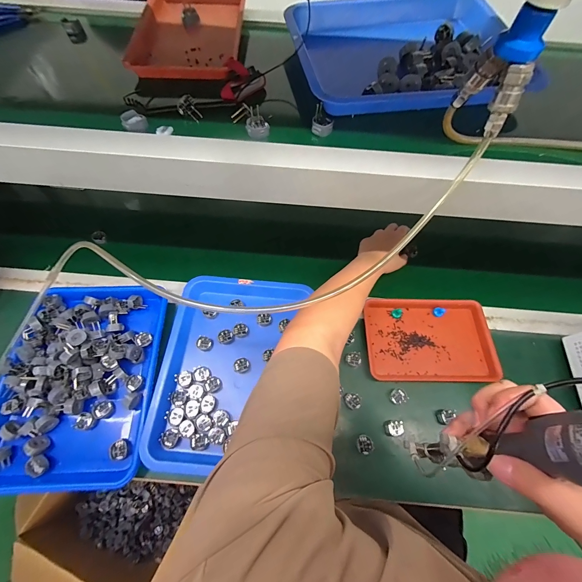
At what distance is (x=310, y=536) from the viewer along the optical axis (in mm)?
162

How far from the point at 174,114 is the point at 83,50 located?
77.2 cm

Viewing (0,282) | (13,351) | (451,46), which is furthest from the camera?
(0,282)

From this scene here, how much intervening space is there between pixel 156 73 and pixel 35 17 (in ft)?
1.012

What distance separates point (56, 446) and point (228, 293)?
0.365 m

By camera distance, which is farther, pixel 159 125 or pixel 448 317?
pixel 448 317

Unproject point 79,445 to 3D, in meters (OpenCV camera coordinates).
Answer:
(-0.334, 0.245, 0.443)

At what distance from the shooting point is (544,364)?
53.3 cm

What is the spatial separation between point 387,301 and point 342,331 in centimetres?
23.6

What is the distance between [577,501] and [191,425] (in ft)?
1.495

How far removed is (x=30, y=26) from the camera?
49.5cm

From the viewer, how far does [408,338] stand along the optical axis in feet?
1.790

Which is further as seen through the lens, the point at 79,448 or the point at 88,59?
the point at 88,59

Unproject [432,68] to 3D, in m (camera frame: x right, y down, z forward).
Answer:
(0.211, -0.332, 0.418)

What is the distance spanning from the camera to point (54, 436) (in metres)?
0.452

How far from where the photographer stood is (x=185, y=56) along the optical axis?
42.7cm

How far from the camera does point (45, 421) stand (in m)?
0.452

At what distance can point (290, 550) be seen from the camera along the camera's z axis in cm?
15.0

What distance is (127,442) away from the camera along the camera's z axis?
0.443m

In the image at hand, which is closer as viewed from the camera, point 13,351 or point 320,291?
point 320,291

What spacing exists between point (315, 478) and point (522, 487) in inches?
6.06

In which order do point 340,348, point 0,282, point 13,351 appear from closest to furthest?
point 340,348, point 13,351, point 0,282

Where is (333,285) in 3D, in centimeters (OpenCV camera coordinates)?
(6.4, -0.8, 42.1)
